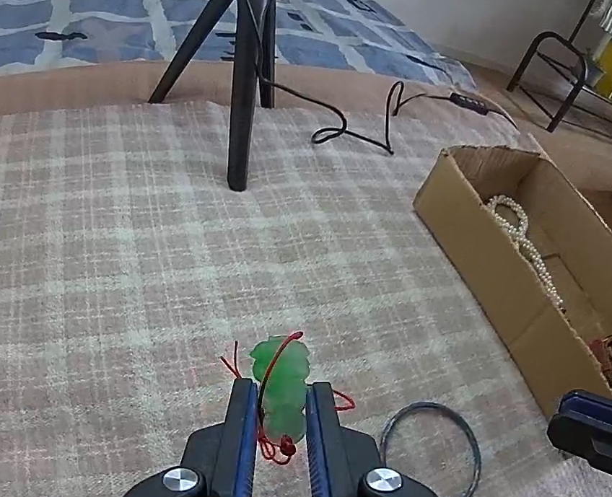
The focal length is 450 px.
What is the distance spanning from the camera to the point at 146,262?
26.8 cm

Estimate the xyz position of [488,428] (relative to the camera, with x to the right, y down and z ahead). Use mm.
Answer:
(121, 114, 256)

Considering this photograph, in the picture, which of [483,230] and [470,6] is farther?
[470,6]

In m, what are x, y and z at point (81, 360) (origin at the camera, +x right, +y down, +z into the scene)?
(-0.119, 0.059, 0.211)

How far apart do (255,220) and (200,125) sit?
4.68 inches

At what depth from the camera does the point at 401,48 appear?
2.529ft

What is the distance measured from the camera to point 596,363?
23.2cm

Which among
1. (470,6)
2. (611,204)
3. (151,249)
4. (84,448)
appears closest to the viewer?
(84,448)

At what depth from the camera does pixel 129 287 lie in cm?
25.1

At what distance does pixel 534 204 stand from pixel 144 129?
1.290 feet

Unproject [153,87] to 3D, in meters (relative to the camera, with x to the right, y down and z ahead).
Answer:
(-0.148, -0.161, 0.402)

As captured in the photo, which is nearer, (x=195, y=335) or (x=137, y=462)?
(x=137, y=462)

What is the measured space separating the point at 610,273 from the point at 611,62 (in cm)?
202.9

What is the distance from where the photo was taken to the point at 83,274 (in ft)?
0.809

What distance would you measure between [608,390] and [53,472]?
31.8 cm

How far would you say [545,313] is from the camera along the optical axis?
0.875ft

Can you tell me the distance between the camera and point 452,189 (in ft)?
1.088

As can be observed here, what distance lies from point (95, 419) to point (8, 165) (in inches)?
8.53

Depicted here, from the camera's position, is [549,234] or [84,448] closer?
[84,448]

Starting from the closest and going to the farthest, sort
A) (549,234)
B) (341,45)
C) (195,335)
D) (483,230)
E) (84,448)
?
(84,448) → (195,335) → (483,230) → (549,234) → (341,45)

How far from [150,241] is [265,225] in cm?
8.3

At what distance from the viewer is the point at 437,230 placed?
1.173 ft

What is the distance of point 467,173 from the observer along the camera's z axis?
0.387 meters
